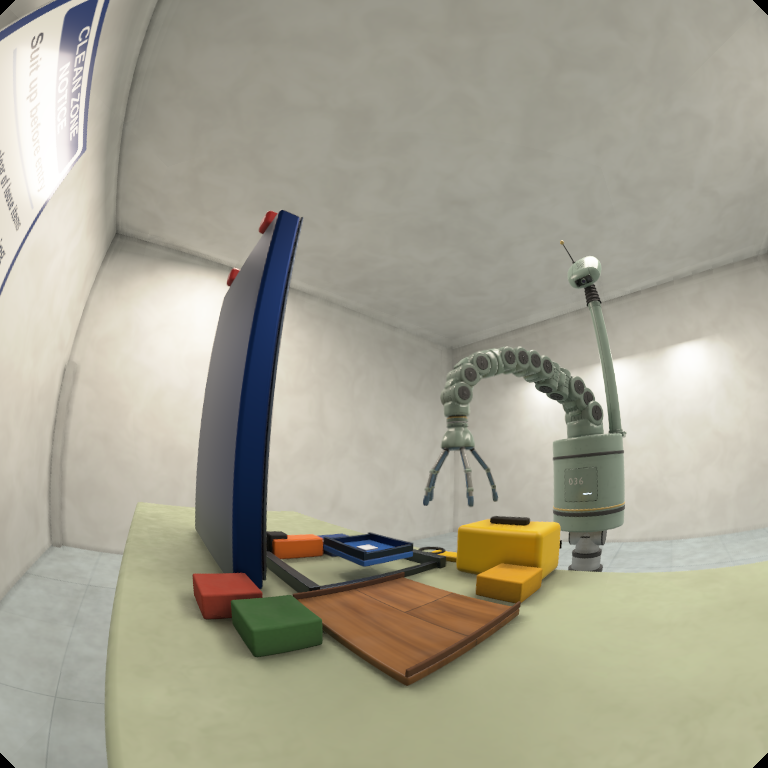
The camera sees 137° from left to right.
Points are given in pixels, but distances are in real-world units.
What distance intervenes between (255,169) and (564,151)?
222.9cm

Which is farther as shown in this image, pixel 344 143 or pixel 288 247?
pixel 344 143

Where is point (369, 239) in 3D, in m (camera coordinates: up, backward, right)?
(1.329, -2.749, -0.133)

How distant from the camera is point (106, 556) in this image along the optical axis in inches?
66.08

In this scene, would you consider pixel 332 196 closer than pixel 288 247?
No

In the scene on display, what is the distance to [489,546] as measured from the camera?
24.35 inches

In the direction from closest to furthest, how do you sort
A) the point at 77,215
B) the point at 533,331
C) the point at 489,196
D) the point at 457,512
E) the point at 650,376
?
the point at 77,215 < the point at 489,196 < the point at 650,376 < the point at 533,331 < the point at 457,512

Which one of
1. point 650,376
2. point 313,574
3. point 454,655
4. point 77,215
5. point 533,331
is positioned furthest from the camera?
point 533,331

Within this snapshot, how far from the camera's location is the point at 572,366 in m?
3.671

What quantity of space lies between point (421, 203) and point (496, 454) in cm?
344.9

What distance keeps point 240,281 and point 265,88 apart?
5.031ft

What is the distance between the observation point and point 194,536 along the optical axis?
0.785 metres

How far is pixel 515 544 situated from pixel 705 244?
3845 mm

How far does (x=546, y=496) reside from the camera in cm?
359.7

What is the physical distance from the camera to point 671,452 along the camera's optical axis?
2481 mm

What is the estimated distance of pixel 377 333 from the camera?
4.310 meters

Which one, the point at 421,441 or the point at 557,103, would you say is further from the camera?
the point at 421,441

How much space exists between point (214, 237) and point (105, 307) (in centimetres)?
126.3

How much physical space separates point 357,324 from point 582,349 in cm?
297.4

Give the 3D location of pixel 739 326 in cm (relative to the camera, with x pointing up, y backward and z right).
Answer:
(64.1, -193.5, 396.6)

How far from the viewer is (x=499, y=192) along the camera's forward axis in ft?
6.816

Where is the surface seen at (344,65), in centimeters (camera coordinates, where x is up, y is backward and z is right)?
(177.1, -114.6, -22.0)

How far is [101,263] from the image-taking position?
2.101m
